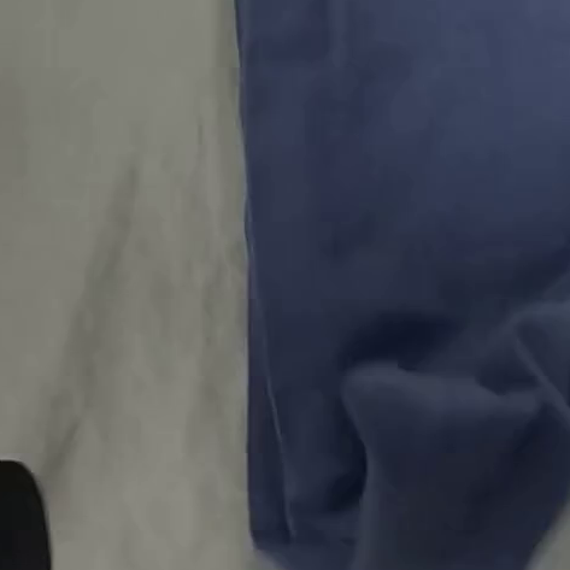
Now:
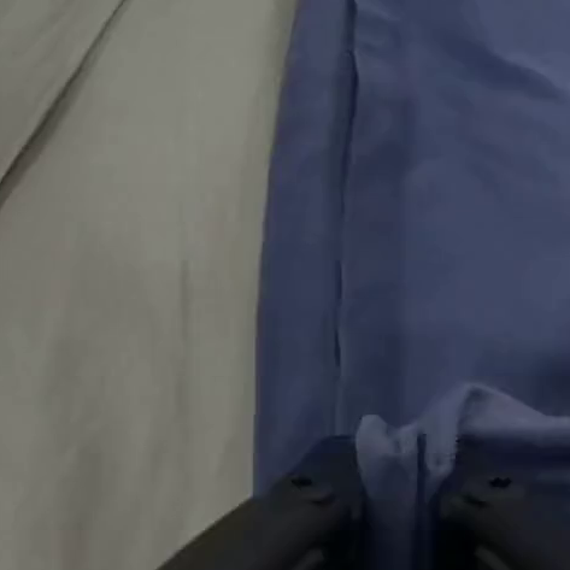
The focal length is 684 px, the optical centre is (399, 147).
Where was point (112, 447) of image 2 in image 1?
out of view
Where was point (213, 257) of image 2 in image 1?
out of view
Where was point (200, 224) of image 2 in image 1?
out of view
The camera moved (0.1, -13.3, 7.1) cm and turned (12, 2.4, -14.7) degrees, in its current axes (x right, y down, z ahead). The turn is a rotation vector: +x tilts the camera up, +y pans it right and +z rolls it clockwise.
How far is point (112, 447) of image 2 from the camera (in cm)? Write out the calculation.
Same point in image 1: out of view, so can't triangulate
Estimated depth ≈ 13.8 cm
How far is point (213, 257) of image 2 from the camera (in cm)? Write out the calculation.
Same point in image 1: out of view, so can't triangulate
Estimated depth ≈ 16.9 cm
